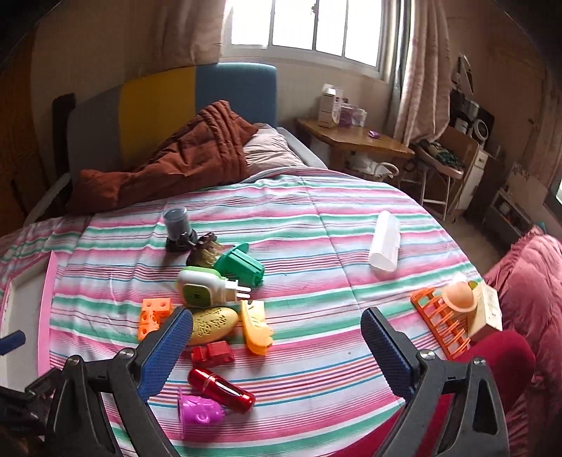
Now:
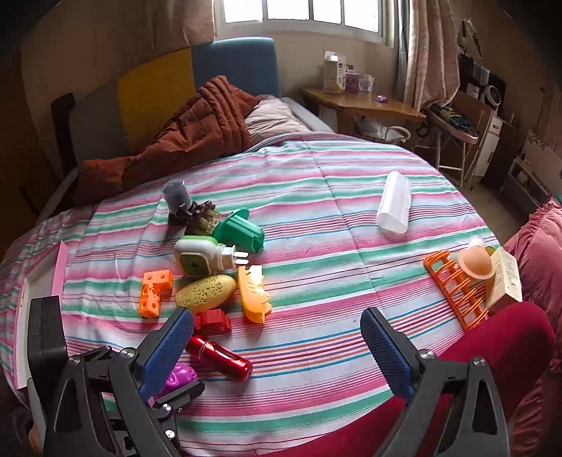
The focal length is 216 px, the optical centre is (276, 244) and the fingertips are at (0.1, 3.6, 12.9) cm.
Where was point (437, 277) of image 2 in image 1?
[423, 312]
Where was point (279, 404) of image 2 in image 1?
[281, 429]
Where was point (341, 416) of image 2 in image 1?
[340, 437]
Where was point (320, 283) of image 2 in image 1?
[316, 318]
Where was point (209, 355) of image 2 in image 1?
[213, 388]
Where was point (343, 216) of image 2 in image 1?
[337, 254]
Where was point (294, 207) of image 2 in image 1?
[291, 243]
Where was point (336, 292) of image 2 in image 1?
[332, 326]
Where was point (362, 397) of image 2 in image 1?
[359, 420]
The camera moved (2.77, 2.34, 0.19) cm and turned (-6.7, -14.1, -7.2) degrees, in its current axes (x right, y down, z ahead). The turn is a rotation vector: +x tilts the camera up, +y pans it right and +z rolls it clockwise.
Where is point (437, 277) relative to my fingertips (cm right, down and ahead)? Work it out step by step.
Match in image 1: (423, 312)
Lens distortion: too large to triangulate
Depth ≈ 24.1 cm
Right of the camera ≈ 22.8 cm
Down from the camera ≈ 4.7 cm
Offset = (right, down, depth) − fingertips = (22.8, 4.7, 24.1) − (0.1, 3.6, 12.9) = (22.7, 1.1, 11.2) cm
Between the fingers? no
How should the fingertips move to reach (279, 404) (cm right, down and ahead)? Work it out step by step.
Match in image 1: (281, 429)
Lens distortion: too large to triangulate
Depth ≈ 16.5 cm
Right of the camera ≈ 0.2 cm
Down from the camera ≈ 15.2 cm
Offset = (right, down, depth) − fingertips = (0.2, 15.2, 16.5) − (0.1, 3.6, 12.9) = (0.1, 11.6, 3.6) cm
Between the fingers? no
